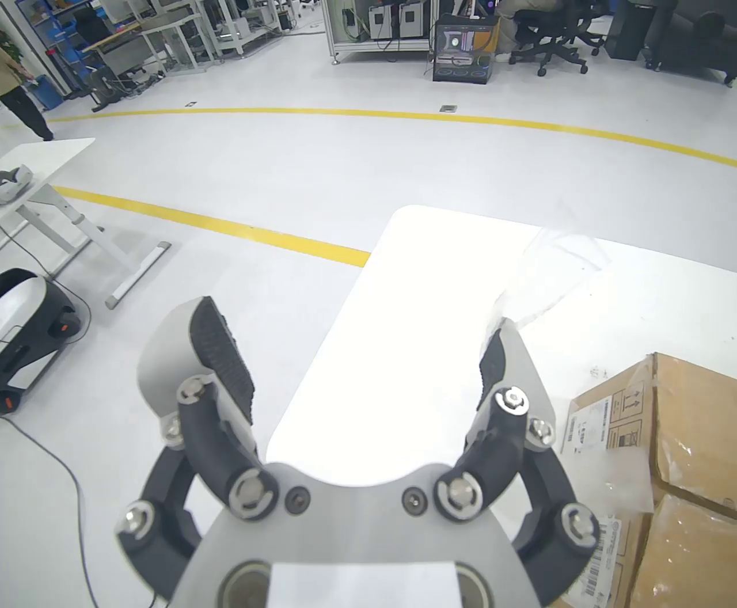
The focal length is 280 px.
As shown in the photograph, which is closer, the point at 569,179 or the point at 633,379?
the point at 633,379

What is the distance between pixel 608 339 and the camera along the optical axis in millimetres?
403

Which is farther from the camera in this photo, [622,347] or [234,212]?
[234,212]

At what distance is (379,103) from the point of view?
2.205 metres

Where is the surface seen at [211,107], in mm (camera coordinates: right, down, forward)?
(-1520, -2052, 2717)

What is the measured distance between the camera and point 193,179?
1.966 metres

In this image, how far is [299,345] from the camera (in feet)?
3.743

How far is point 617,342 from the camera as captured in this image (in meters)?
0.398

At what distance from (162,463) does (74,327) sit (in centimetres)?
186.2

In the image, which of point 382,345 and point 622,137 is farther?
point 622,137

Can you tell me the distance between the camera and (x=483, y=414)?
0.271ft

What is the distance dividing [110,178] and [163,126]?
87.0 cm

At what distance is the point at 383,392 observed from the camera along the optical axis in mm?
411

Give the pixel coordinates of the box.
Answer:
(661,460)

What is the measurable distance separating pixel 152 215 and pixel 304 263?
1.274 m

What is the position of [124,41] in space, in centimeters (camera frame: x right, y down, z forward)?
(-325.1, -366.9, 335.4)

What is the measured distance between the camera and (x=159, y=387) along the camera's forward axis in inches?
3.27

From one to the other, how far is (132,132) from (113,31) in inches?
84.21
